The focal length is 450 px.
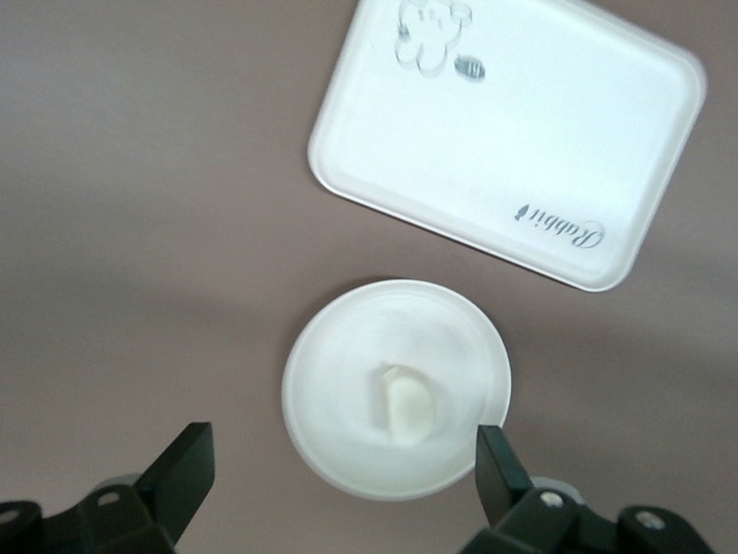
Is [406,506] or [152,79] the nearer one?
[152,79]

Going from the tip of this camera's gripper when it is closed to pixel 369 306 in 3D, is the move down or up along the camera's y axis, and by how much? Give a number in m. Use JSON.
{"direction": "up", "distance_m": 0.041}

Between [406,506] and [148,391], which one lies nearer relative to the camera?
[148,391]

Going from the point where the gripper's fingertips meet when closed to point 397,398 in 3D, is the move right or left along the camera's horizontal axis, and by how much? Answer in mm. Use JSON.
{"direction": "right", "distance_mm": 32}

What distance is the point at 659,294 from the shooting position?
1.364 ft

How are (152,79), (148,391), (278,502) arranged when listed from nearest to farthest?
1. (152,79)
2. (148,391)
3. (278,502)

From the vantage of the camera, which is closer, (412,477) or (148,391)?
(148,391)

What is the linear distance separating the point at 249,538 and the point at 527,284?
13.57 inches

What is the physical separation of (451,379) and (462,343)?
0.113 feet

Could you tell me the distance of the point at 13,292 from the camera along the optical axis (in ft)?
1.187

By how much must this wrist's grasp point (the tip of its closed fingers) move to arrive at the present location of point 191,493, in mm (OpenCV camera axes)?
(-44, 2, -30)

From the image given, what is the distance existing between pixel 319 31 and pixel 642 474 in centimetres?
50.7

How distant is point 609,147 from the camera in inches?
15.37

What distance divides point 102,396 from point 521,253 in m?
0.385

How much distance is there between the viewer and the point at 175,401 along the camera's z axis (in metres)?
0.386

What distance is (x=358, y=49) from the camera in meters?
0.358

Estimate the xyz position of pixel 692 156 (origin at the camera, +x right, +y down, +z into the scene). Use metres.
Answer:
(0.290, -0.114, 0.401)

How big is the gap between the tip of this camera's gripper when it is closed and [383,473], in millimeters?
266

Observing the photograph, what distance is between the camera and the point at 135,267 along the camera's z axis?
0.368m

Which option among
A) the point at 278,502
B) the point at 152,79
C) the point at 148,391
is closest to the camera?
the point at 152,79

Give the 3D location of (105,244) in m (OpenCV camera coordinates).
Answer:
(-0.219, -0.031, 0.364)

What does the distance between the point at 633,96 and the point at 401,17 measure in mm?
212

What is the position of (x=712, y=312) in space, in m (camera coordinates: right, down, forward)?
(0.325, 0.029, 0.424)

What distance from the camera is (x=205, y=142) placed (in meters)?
0.361

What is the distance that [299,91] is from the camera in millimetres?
362

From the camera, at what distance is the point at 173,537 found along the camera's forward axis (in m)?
0.124

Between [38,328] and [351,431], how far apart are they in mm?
276
